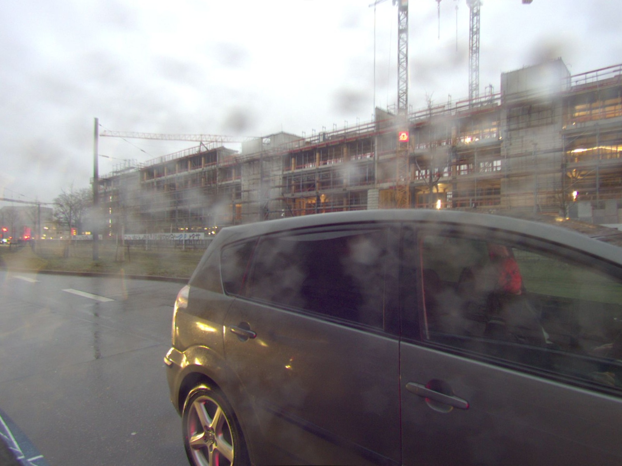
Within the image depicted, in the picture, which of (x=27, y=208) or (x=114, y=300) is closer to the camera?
(x=114, y=300)

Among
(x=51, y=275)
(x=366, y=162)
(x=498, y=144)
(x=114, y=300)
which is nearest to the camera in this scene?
(x=114, y=300)

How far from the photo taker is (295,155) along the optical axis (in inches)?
2510

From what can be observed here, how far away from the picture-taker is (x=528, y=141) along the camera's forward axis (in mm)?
40689

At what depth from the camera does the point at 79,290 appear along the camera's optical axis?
35.0 feet

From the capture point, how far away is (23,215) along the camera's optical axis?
36.6 metres

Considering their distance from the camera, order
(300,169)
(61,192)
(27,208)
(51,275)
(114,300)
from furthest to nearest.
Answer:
(300,169)
(27,208)
(61,192)
(51,275)
(114,300)

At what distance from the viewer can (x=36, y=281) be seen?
13020mm

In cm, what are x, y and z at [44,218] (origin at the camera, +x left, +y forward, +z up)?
(2561, 3738, 136)

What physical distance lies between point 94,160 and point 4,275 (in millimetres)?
13477

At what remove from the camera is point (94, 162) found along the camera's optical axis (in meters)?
27.2

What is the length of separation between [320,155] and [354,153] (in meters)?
6.68

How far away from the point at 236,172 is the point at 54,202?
4671cm

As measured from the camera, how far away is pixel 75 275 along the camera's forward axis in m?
14.7

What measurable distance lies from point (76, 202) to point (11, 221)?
2008cm

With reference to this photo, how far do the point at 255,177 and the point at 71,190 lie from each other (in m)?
41.7

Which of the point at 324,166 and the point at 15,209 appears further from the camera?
the point at 324,166

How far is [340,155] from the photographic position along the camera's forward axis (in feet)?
210

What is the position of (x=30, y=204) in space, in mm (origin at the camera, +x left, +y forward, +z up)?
(26665, 36970, 2691)

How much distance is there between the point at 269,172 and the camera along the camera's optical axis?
6827cm

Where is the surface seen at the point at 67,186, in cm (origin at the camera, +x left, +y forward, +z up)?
(1898, 3030, 357)

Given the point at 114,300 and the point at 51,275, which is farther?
the point at 51,275

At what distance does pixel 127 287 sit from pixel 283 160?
5676 centimetres
